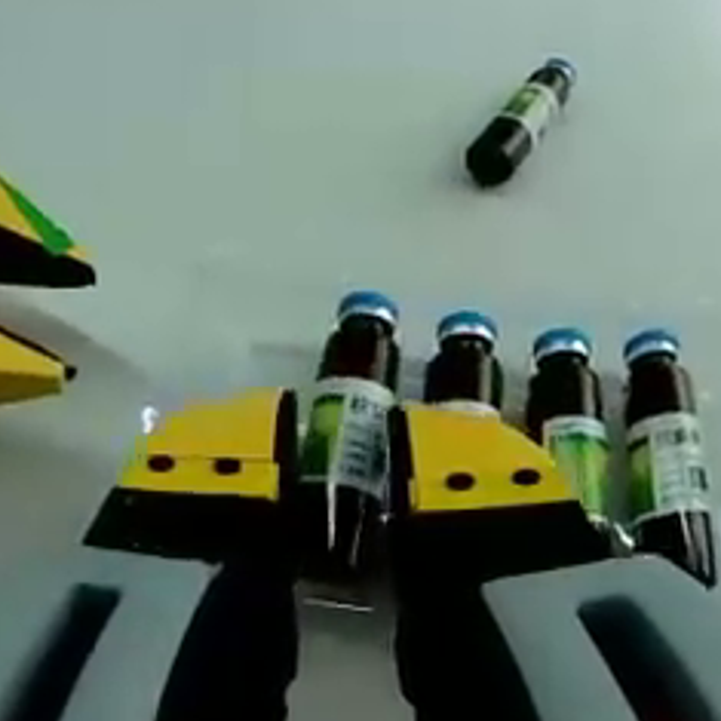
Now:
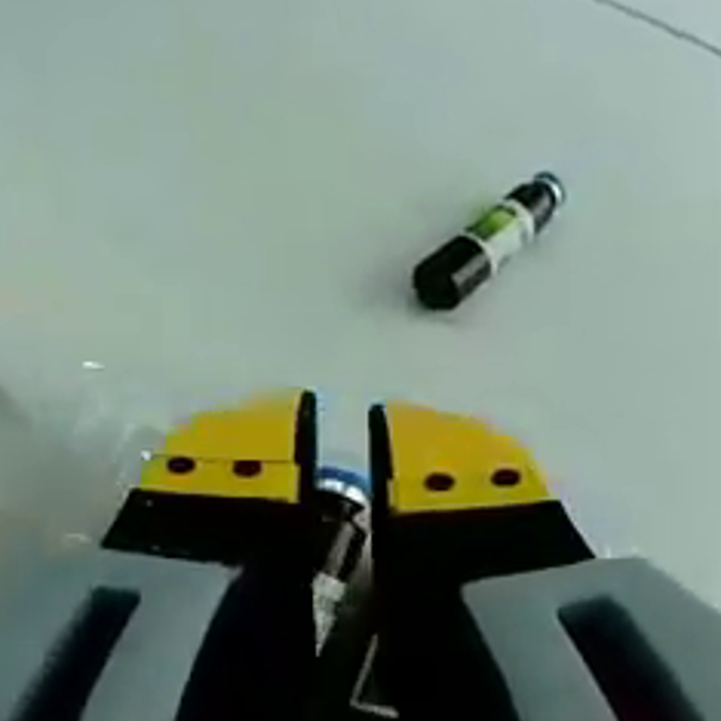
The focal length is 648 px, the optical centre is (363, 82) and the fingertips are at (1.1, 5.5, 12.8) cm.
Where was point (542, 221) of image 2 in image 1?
[562, 97]
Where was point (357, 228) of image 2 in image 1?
[398, 134]
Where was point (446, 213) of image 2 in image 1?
[475, 104]
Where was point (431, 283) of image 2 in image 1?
[483, 161]
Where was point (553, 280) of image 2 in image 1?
[585, 147]
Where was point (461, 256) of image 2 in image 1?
[504, 132]
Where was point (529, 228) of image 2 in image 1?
[554, 103]
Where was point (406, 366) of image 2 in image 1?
[481, 235]
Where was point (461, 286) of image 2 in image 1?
[512, 156]
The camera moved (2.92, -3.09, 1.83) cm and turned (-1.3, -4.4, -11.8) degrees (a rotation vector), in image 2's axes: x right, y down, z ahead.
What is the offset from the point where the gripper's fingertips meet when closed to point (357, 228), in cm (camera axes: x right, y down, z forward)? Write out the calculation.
In image 1: (398, 134)
Lens distortion: small
Without the rotation = (398, 134) rotated by (1.3, 4.4, 11.8) degrees = (438, 131)
Parallax in y = 131 - 228 = -97 px
Pixels from centre = 131 - 82 = 49 px
Depth = (focal length × move down - pixels from centre × move ahead) / parallax = (648 × (-3.09) - 49 × 1.83) / (-97) = (-2002.32 - 89.67) / (-97) = -2091.99 / (-97) = 21.6 cm
Right of the camera ≈ -0.2 cm
Down from the camera ≈ 5.0 cm
Offset = (right, down, depth) - fingertips = (-0.2, 5.0, 21.6) - (1.1, 5.5, 12.8) = (-1.3, -0.5, 8.8) cm
If I closed now, would that point be between the fingertips? no
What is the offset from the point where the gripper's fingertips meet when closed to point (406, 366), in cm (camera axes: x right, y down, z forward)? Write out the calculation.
In image 1: (481, 235)
Lens distortion: too large to triangulate
Estimated depth ≈ 17.6 cm
Right of the camera ≈ 1.3 cm
Down from the camera ≈ 8.3 cm
Offset = (right, down, depth) - fingertips = (1.3, 8.3, 17.6) - (1.1, 5.5, 12.8) = (0.2, 2.8, 4.8) cm
If I closed now, would that point be between the fingertips? no
